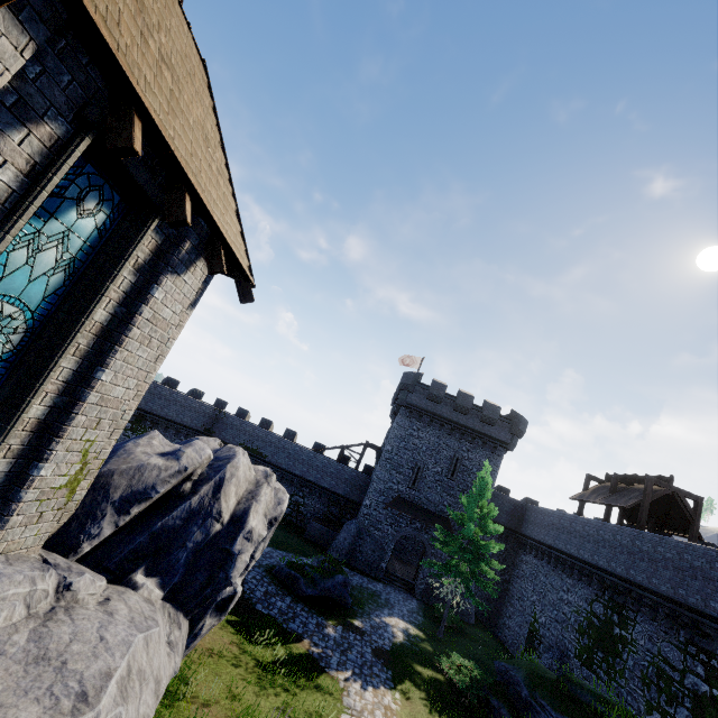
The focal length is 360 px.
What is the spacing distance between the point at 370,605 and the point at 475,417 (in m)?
17.1

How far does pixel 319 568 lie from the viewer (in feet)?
65.6

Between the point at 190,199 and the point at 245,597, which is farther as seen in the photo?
the point at 245,597

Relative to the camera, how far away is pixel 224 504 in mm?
8336

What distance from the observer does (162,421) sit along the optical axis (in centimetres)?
3303

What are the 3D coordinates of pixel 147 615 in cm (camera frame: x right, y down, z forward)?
(-331, 401, 562)

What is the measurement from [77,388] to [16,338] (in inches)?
44.1

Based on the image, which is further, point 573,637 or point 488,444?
point 488,444

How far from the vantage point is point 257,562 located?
19.8 meters

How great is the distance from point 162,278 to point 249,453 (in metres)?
32.0

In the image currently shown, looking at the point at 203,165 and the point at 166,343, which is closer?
the point at 203,165

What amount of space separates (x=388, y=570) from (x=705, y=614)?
20752mm

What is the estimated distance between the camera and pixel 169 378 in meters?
37.1

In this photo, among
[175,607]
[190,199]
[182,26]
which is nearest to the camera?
[190,199]

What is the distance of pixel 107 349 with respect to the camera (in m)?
5.45

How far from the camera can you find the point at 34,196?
3.76 meters

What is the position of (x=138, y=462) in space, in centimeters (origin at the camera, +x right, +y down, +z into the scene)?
(-446, 210, 726)

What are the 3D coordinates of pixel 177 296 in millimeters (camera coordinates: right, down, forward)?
(-3184, -1094, 6309)

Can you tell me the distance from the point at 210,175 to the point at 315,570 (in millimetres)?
19840

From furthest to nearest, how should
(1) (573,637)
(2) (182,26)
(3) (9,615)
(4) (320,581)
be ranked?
1. (1) (573,637)
2. (4) (320,581)
3. (2) (182,26)
4. (3) (9,615)

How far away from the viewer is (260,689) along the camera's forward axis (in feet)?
36.1

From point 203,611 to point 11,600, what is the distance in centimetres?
462

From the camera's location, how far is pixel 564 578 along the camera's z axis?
79.6 feet
